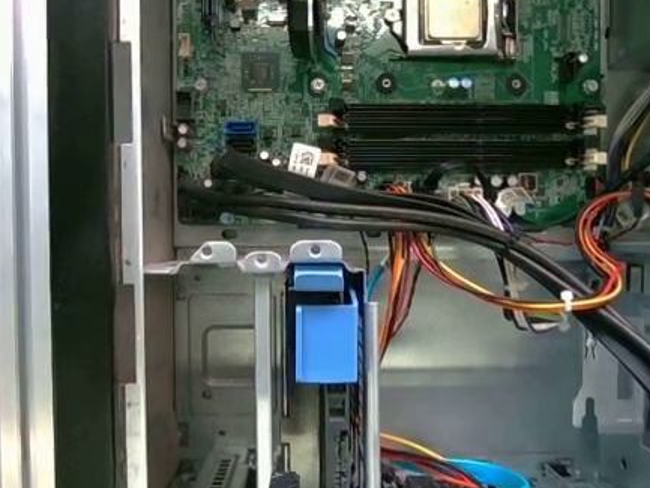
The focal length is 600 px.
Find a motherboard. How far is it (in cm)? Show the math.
Pixel: (371, 41)
Opposite edges: (177, 57), (599, 57)
Size in the image = 599 - 177 = 422 px
Physical size: about 24.3 cm
Distance from the camera = focal length * physical size / size in the image = 600 * 24.3 / 422 = 34.5 cm
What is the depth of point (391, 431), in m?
0.360
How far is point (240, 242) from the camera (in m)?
0.348
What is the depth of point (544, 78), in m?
0.342
